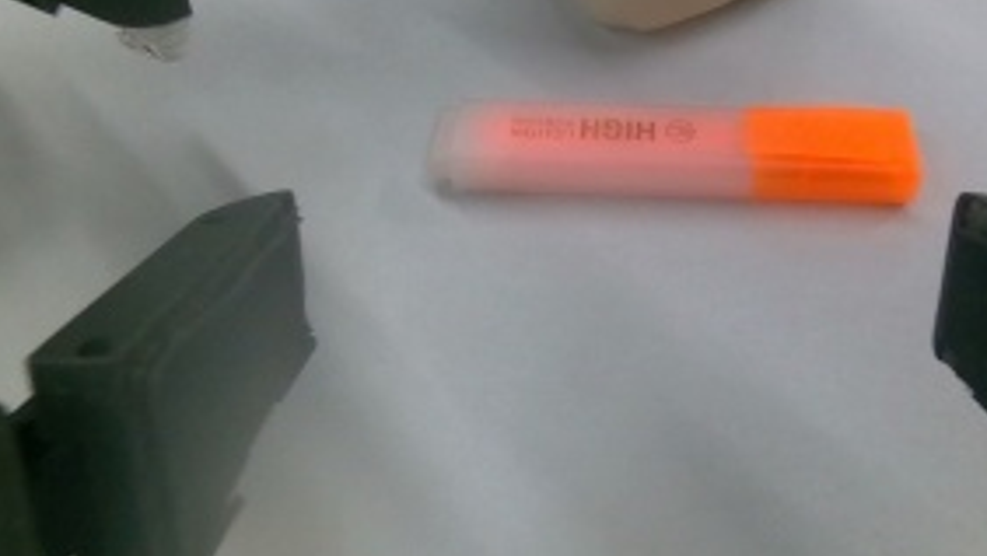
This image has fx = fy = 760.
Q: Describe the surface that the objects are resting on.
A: They are resting on a plain, pale grey-white surface.
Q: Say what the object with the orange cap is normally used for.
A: Marking important text.
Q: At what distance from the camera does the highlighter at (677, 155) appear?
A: 186 millimetres
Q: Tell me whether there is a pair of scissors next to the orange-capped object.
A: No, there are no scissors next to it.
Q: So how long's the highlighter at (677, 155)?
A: 118 millimetres
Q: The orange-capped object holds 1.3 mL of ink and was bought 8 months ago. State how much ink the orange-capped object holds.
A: It holds 1.3 mL of ink.
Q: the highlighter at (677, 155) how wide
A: 22 millimetres
